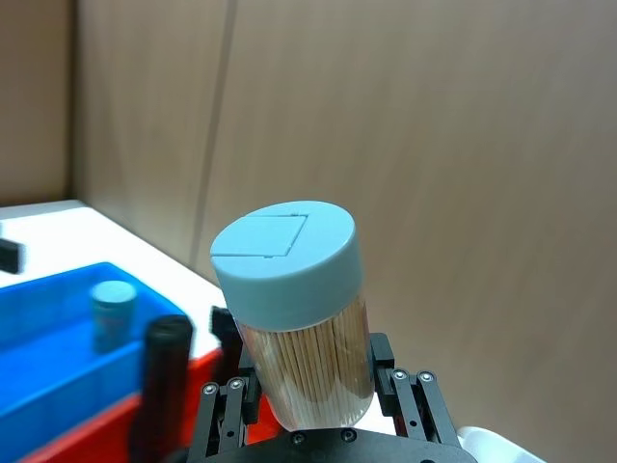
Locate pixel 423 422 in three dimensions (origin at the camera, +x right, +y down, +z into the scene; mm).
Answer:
(40, 65, 130)

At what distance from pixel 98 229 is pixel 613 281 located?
0.834 metres

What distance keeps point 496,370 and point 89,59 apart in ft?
2.890

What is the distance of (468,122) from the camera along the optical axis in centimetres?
42.6

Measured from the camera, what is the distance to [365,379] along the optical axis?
14.2cm

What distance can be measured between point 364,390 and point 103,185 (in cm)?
81.8

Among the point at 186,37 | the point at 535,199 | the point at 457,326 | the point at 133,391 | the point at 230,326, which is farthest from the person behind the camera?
the point at 186,37

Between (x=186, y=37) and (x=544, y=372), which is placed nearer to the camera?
(x=544, y=372)

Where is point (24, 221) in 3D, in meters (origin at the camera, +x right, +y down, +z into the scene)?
(-0.544, -0.021, 0.725)

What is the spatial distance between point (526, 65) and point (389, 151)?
0.552 ft

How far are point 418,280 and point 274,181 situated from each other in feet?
0.836

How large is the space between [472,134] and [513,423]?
1.169 ft

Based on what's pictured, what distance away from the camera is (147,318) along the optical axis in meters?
0.486

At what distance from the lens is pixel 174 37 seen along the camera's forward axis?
62.1 centimetres

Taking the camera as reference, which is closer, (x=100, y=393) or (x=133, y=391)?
(x=100, y=393)

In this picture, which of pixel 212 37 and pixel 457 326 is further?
pixel 212 37

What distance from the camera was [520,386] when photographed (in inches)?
17.81

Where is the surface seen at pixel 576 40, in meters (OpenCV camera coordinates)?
(0.261, -0.185, 0.363)

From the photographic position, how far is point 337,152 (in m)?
0.516

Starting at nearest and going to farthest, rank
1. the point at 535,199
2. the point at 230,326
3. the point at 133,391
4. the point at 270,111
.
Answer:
1. the point at 230,326
2. the point at 535,199
3. the point at 133,391
4. the point at 270,111

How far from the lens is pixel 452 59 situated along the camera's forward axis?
422mm

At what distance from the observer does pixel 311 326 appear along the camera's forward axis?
115mm

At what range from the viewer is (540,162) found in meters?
0.398
